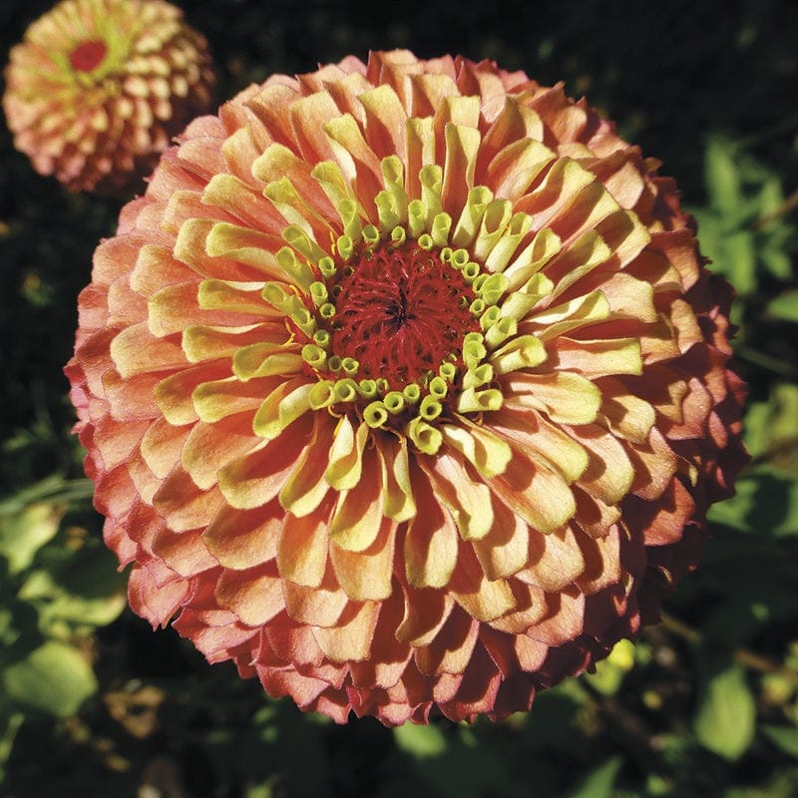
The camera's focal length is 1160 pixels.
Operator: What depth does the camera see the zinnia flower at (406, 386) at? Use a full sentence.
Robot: Relative to the camera, the zinnia flower at (406, 386) sits at a depth of 129 mm.
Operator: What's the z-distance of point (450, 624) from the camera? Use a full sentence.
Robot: By my estimate, point (450, 624) is 122 mm from the camera.
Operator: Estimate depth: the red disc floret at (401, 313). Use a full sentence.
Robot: The depth of the red disc floret at (401, 313) is 131 mm.
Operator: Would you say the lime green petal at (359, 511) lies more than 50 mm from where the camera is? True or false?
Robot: true
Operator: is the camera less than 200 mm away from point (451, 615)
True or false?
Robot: true
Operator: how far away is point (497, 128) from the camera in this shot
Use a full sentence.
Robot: The distance from the camera to point (497, 128) comes out to 129 mm.
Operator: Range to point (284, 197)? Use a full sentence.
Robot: Measured from the camera, point (284, 197) is 127 mm away.
